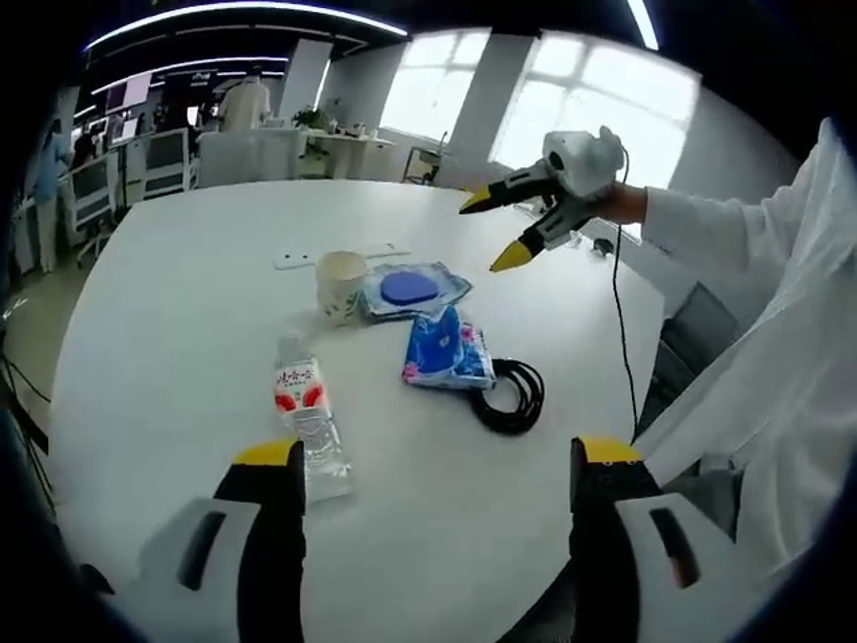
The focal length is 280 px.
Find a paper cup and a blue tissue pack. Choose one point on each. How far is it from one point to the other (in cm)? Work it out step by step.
Paper cup: pixel (340, 271), depth ≈ 33.8 cm
Blue tissue pack: pixel (447, 355), depth ≈ 35.4 cm
Offset in the image plane ≈ 17.2 cm
Depth offset = 35.4 - 33.8 = 1.6 cm
Total distance = √(offset in the image plane² + depth offset²) = √(17.2² + 1.6²) = 17.3 cm
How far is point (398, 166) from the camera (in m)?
3.31
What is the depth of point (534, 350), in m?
0.46
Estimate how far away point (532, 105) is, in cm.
208.6
